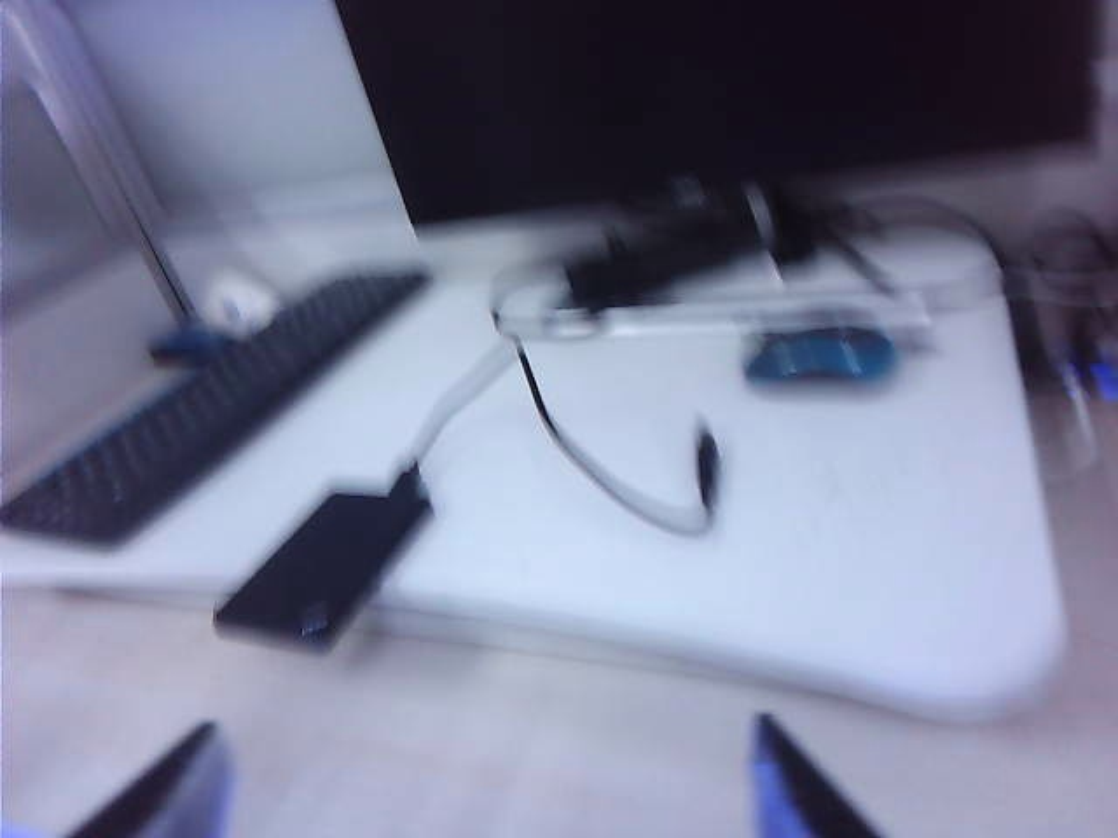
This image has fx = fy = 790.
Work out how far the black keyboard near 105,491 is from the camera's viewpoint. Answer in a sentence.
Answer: The camera's distance to the black keyboard near 105,491 comes out to 0.582 m.
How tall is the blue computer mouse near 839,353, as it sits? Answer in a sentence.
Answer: As it sits, the blue computer mouse near 839,353 is 0.033 m tall.
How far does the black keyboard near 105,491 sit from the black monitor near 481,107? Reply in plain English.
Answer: Straight-line distance, the black monitor near 481,107 to the black keyboard near 105,491: 0.414 m.
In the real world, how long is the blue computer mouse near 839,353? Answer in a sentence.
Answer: In the real world, the longest dimension of the blue computer mouse near 839,353 is about 0.087 m.
